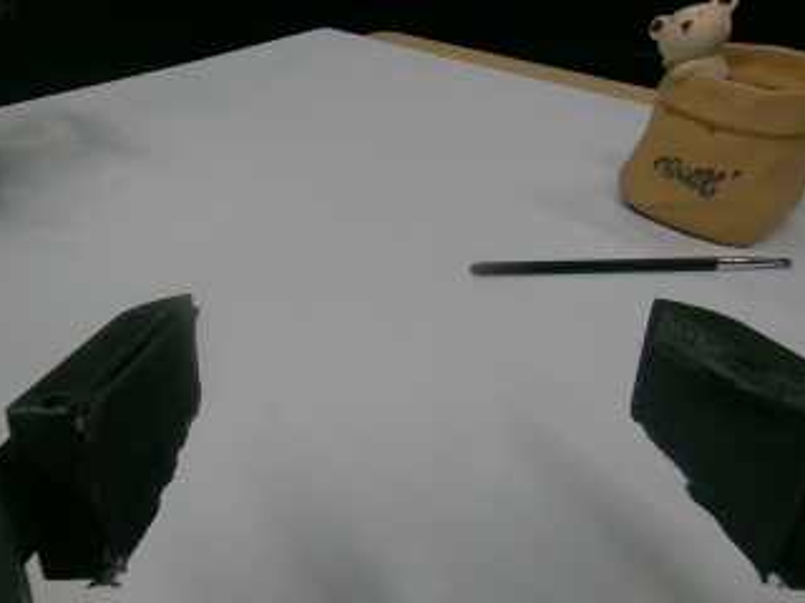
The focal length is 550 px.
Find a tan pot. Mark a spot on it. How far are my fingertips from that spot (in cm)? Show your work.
Where the fingertips would meet: pixel (404, 332), depth ≈ 11.2 cm
Tan pot: pixel (723, 162), depth ≈ 25.1 cm
Forward = object depth - fingertip depth = 25.1 - 11.2 = 13.9 cm
Right of the fingertips ≈ 15.8 cm
Down from the fingertips ≈ -7.1 cm
Straight-line distance = √(forward² + right² + down²) = √(13.9² + 15.8² + (-7.1)²) = 22.2 cm
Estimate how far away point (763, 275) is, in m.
0.254
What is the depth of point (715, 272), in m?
0.258
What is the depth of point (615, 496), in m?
0.173
